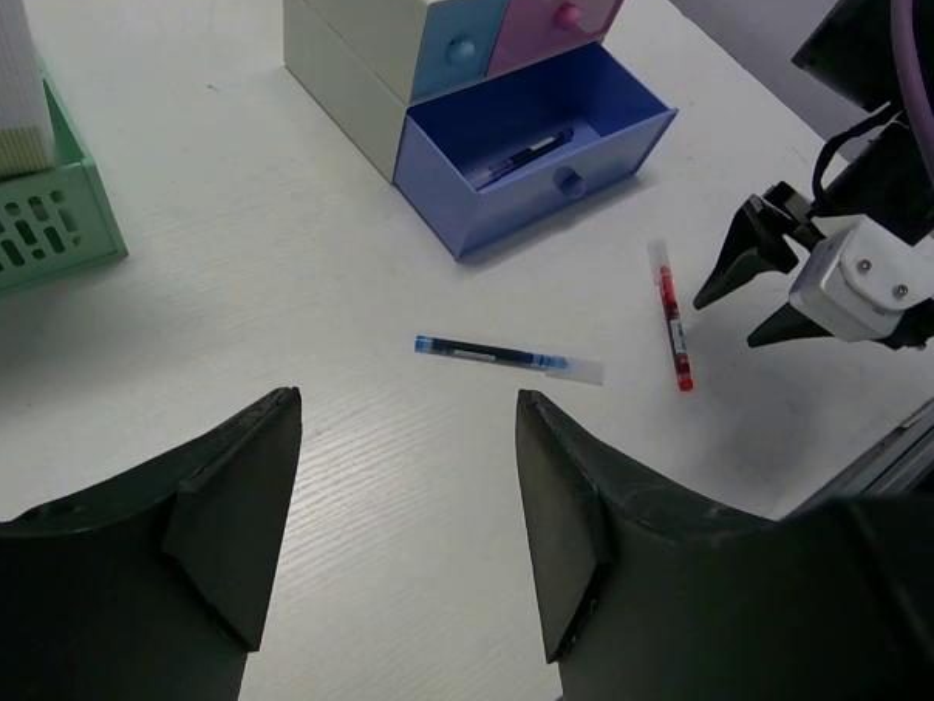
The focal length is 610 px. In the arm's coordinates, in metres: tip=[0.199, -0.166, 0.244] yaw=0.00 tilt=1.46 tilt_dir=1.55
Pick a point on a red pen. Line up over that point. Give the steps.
Red pen: pixel (657, 248)
Spot straight below the gripper: (328, 586)
Offset right in the picture ≈ 0.258 m
Offset up in the picture ≈ 0.289 m
Picture right, in the arm's axes = (cos(yaw), sin(yaw)) = (cos(0.00), sin(0.00)) = (1.000, 0.000)
Picture up, in the arm's axes = (-sin(yaw), cos(yaw)) = (0.000, 1.000)
Move = offset right × picture right + offset up × picture up = 0.258 × (1.000, 0.000) + 0.289 × (0.000, 1.000) = (0.258, 0.289) m
Target = tip + move = (0.199, -0.166) + (0.258, 0.289) = (0.457, 0.123) m
Length of the move = √(0.258² + 0.289²) = 0.387 m
Already lined up (within 0.02 m)? 0.387 ≥ 0.02, so no
